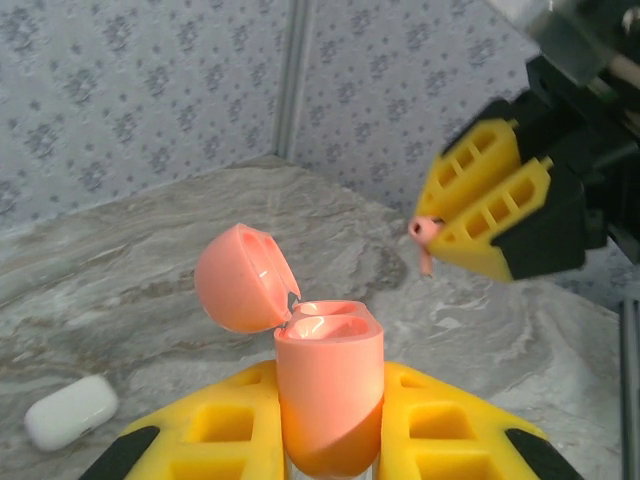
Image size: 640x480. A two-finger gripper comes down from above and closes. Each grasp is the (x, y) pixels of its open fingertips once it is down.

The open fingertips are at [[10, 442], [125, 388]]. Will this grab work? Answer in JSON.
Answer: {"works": true}

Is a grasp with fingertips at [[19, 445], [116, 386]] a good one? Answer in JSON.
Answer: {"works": true}

